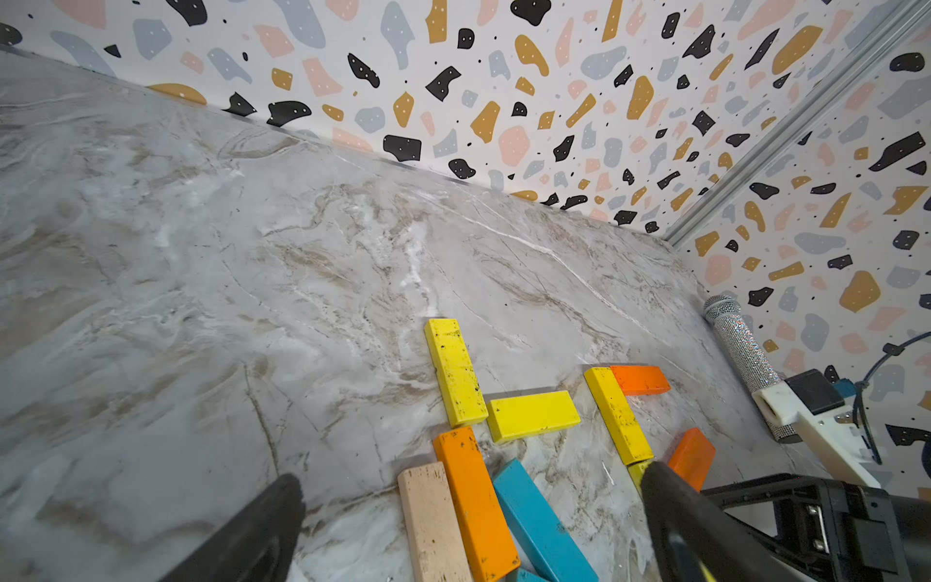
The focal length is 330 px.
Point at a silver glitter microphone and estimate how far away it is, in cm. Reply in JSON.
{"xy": [722, 308], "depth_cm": 53.6}
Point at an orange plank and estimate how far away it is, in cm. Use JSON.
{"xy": [492, 556], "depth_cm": 20.2}
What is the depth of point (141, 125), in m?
0.305
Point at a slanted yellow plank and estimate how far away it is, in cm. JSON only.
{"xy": [625, 431], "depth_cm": 31.4}
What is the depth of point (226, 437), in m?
0.194
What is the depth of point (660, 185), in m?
0.662
